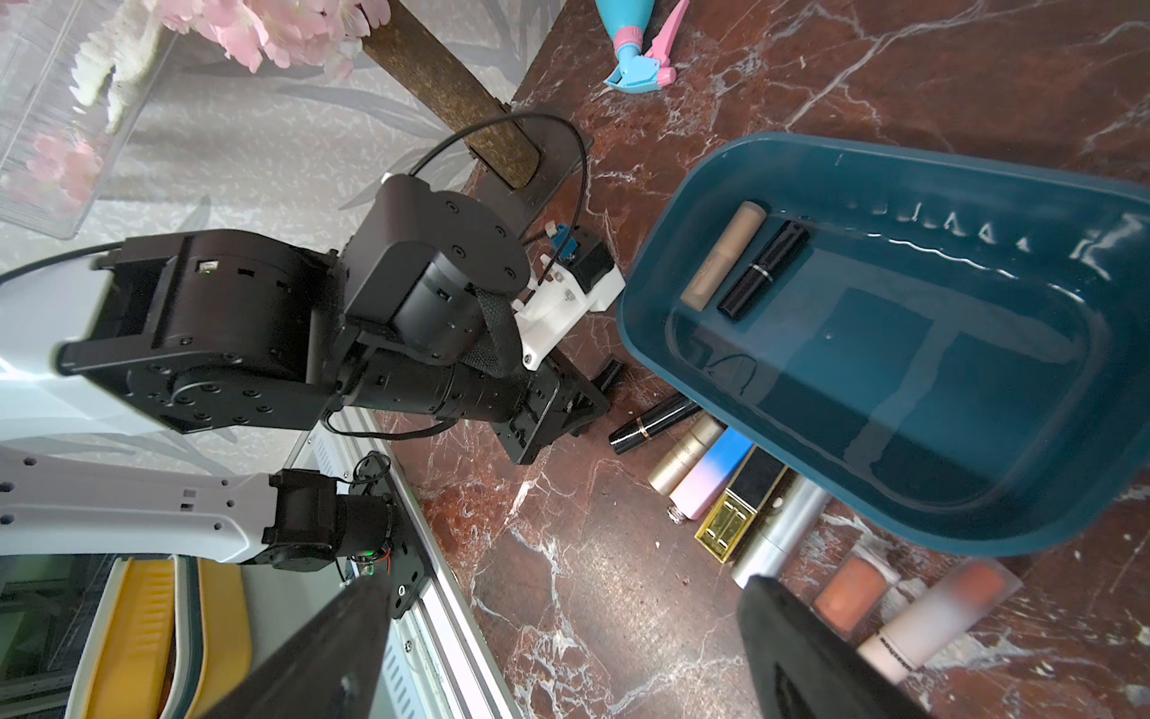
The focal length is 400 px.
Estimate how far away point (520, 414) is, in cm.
27.9
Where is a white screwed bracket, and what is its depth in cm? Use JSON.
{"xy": [557, 305], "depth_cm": 27.3}
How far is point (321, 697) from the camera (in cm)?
7.0
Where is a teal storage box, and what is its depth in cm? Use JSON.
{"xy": [932, 368], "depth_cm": 23.5}
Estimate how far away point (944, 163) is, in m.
0.204
